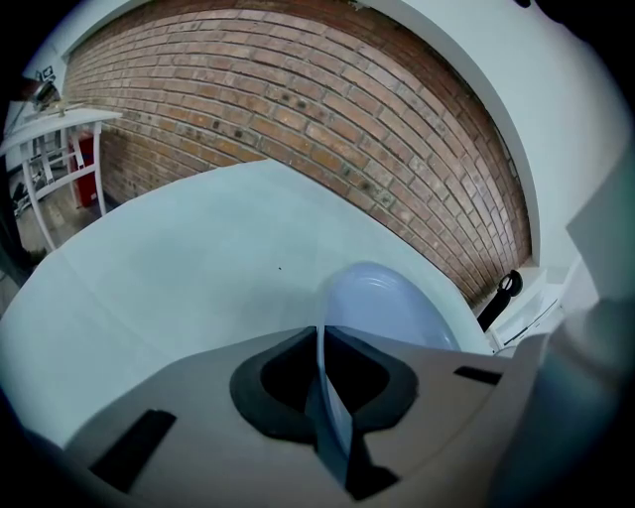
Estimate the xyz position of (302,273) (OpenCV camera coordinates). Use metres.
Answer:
(-0.017, 0.022, 0.162)

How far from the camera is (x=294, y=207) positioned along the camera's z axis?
0.872 feet

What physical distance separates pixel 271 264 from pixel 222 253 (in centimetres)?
4.8

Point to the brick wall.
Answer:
(297, 108)

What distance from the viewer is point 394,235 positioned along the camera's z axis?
552 millimetres

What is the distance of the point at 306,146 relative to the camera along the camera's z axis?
0.43 metres

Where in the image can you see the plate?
(392, 308)

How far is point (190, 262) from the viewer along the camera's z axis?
0.10 meters

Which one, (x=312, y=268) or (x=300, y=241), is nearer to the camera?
(x=312, y=268)

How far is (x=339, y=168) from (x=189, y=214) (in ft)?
1.55

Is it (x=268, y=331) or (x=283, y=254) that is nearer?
(x=268, y=331)

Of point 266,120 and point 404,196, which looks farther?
point 404,196

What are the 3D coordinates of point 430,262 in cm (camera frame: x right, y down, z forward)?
(58.6, 4.9, 67.6)

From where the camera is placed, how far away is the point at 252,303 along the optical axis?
0.360 ft

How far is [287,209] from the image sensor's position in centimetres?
24.7

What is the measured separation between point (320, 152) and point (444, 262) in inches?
32.25

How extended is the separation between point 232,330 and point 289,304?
0.05m

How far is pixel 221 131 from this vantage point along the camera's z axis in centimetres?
39.1

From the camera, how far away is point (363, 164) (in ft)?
1.50
